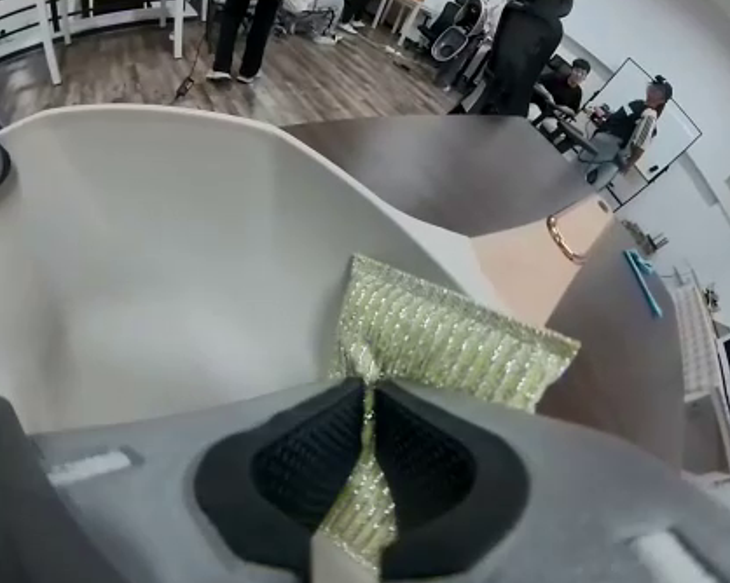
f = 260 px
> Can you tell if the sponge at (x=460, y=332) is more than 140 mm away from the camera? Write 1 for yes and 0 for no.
0
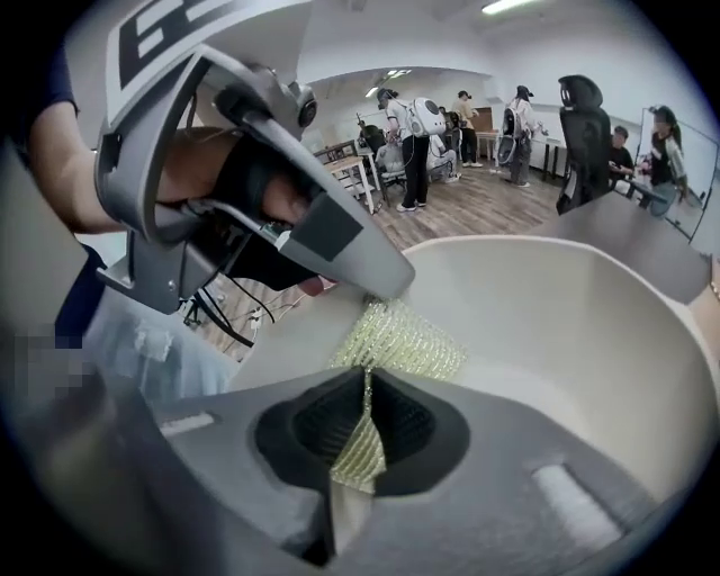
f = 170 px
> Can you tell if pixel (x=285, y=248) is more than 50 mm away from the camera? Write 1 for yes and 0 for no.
1
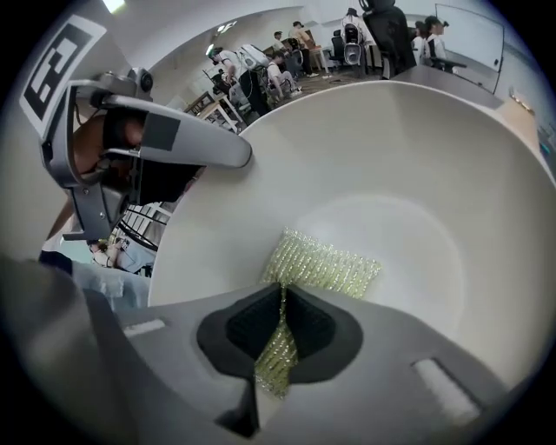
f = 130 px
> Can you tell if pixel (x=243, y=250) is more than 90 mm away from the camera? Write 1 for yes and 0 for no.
1
